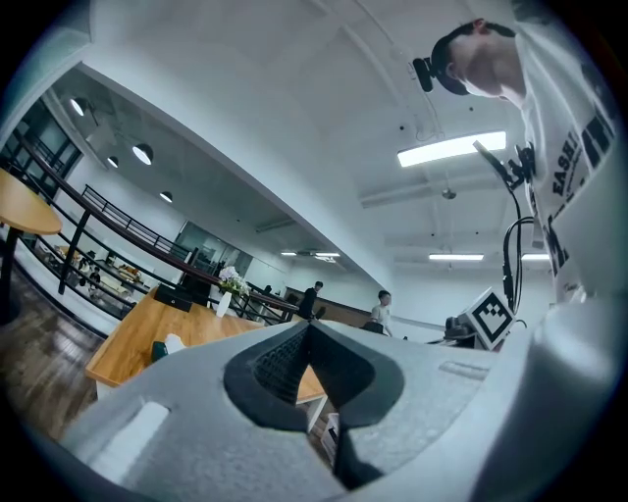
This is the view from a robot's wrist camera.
Question: How far is the surface at x=180, y=288 from me, looking through this camera?
Answer: It's roughly 1.14 m from the lens.

Question: does the surface at x=281, y=233 sit closer to the lens than the surface at x=327, y=183 does
Answer: No

Question: How far away from the viewer does the surface at x=212, y=153 sit?
Answer: 1.32 m from the camera.

